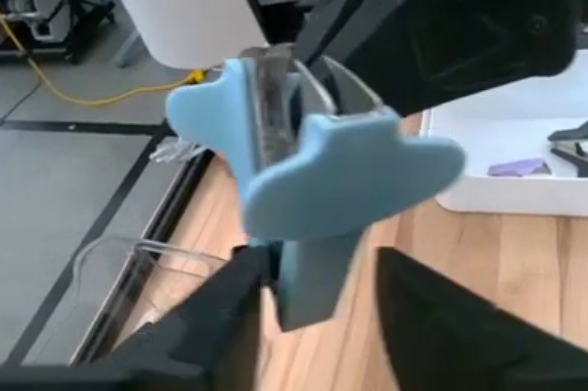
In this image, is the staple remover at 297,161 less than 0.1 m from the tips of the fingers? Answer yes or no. yes
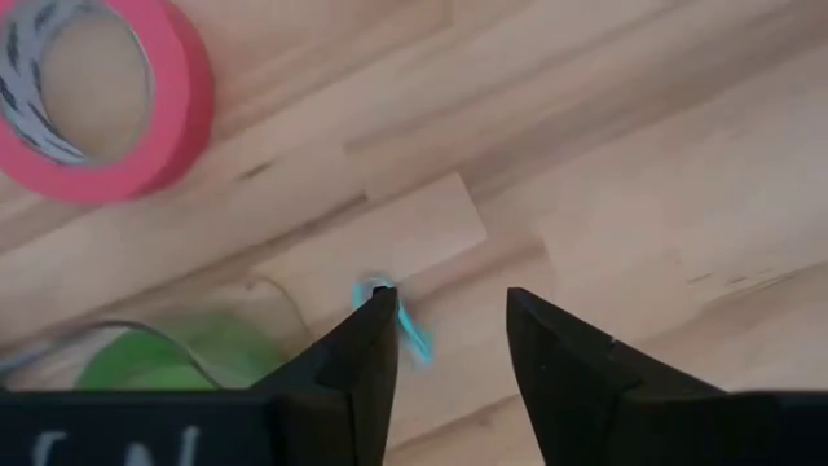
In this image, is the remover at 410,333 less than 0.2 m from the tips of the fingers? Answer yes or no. yes
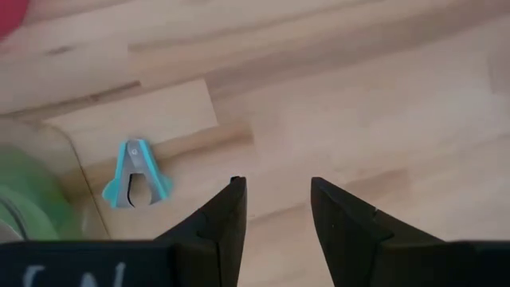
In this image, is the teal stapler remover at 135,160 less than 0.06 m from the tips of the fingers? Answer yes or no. no
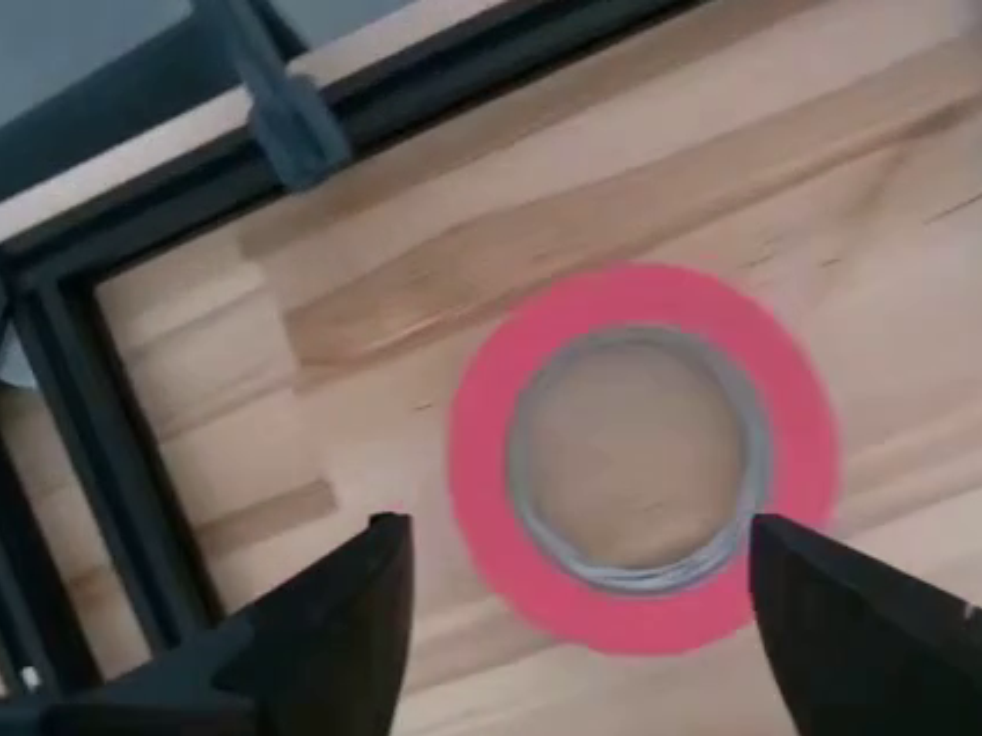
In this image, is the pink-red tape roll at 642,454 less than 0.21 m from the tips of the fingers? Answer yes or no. yes
